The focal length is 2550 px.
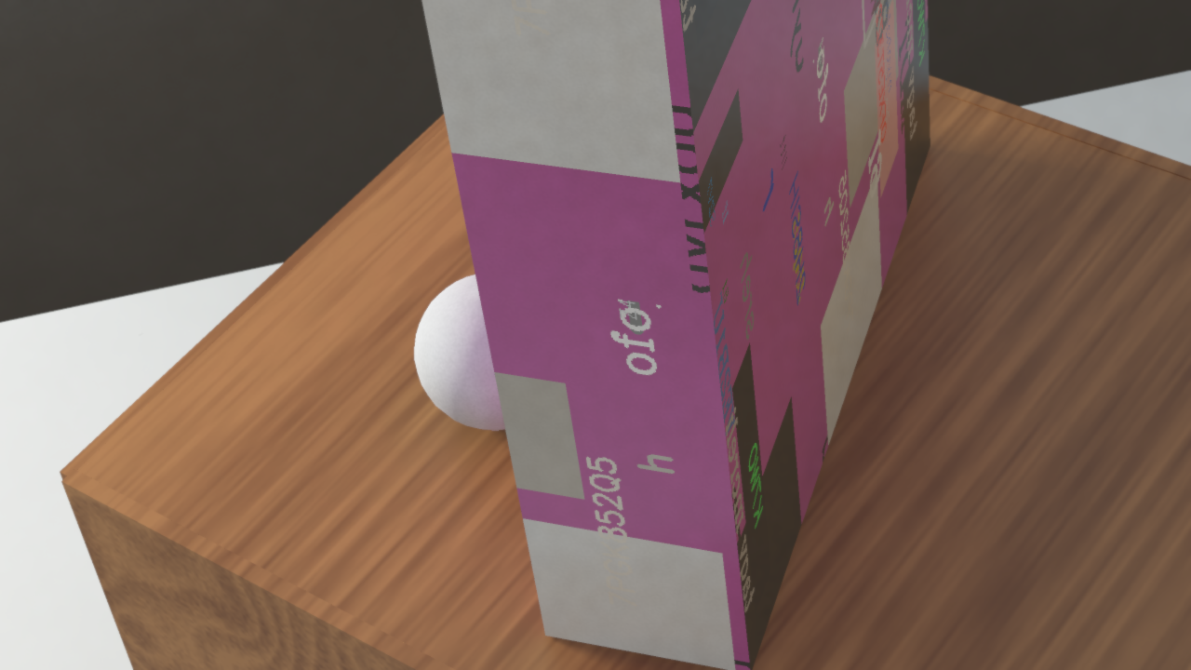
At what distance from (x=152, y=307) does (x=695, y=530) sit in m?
0.644

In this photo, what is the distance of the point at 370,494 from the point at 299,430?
3.4cm

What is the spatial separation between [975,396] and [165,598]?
0.232 m

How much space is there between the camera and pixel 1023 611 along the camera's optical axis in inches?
25.10

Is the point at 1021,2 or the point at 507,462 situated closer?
the point at 507,462

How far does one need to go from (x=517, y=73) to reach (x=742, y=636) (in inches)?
6.87

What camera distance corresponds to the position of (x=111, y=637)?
105.5 centimetres

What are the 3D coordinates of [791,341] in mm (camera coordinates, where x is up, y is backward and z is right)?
(-2, -622, 48)

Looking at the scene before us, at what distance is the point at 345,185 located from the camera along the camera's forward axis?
1447 mm

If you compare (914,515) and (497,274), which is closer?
(497,274)

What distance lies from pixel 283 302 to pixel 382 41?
2.145 ft

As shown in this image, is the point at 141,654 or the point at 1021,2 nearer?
the point at 141,654

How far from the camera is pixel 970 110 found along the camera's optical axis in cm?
77.6

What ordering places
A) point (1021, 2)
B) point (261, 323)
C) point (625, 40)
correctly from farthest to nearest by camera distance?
point (1021, 2) > point (261, 323) > point (625, 40)

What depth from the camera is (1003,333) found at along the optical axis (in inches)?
27.83

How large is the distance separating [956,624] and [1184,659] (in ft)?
0.184

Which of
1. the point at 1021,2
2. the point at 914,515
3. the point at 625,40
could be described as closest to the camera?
the point at 625,40

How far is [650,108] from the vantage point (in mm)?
508

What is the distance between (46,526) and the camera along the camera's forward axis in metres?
1.104

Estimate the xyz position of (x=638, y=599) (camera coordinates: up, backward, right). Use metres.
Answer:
(-0.065, -0.625, 0.011)

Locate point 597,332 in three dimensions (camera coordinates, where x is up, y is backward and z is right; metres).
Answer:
(0.001, -0.560, 0.001)

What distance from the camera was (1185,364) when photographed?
0.691m

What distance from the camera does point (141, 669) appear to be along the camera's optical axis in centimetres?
76.0
